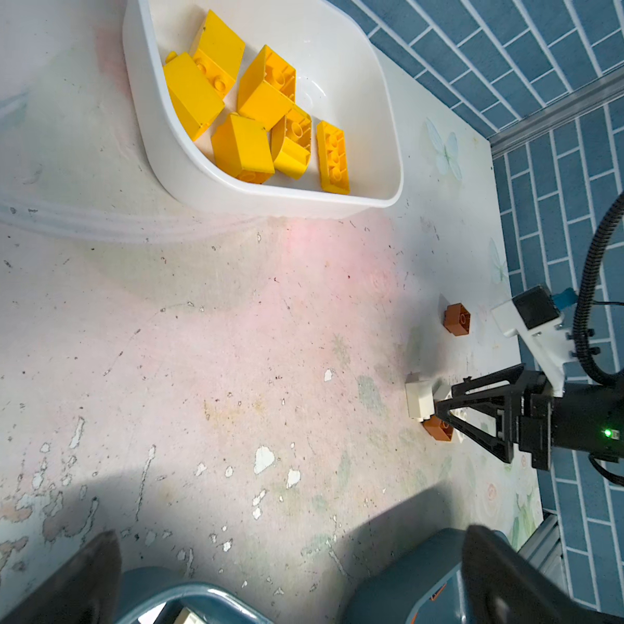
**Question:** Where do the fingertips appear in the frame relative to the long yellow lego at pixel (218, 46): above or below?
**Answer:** below

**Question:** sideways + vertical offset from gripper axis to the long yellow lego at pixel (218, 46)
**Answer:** left: 4.9 centimetres; up: 15.4 centimetres

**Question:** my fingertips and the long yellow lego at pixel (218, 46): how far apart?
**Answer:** 30.7 centimetres

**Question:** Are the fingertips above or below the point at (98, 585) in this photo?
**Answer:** above

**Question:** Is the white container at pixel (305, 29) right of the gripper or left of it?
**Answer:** right

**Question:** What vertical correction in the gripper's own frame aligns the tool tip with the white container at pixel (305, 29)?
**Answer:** up: 18.0 centimetres

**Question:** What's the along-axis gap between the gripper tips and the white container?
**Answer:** 33.2 centimetres

